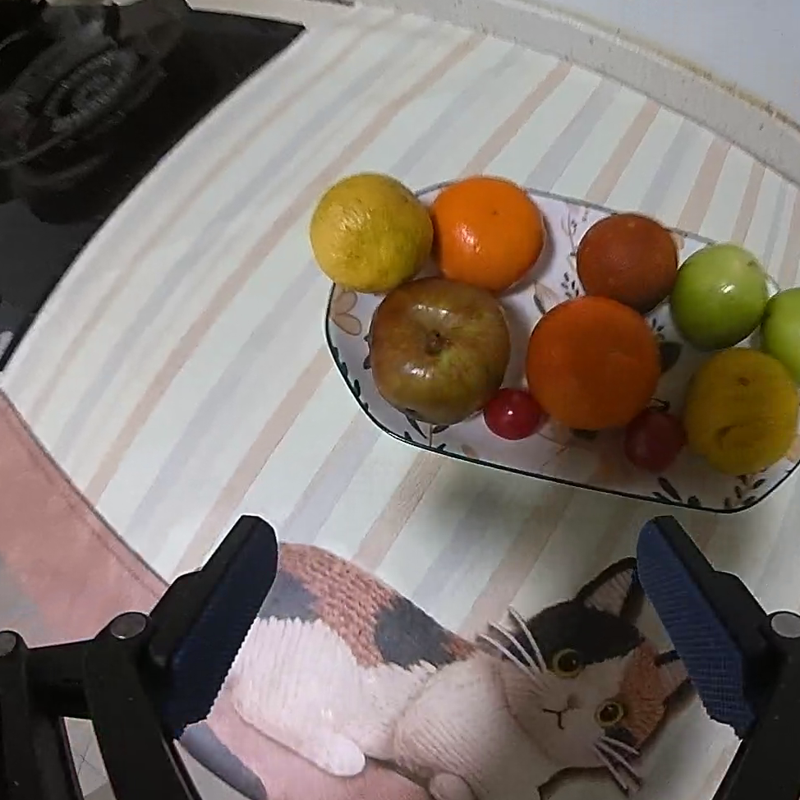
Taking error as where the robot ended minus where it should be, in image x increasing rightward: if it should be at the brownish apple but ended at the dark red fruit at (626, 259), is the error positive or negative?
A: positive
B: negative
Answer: A: positive
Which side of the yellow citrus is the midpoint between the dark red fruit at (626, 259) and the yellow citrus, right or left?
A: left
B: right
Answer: B: right
